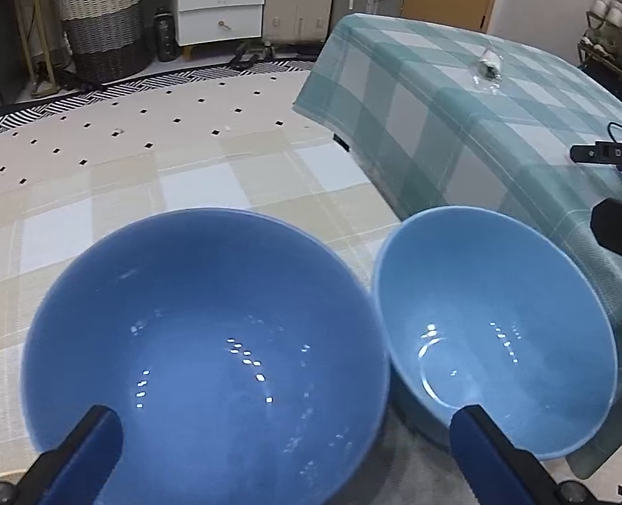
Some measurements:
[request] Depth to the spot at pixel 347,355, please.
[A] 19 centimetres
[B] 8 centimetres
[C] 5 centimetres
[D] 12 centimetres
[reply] A
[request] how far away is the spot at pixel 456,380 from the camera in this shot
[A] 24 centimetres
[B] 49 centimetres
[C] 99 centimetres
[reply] A
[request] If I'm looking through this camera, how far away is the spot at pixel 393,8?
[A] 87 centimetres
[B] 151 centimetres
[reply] B
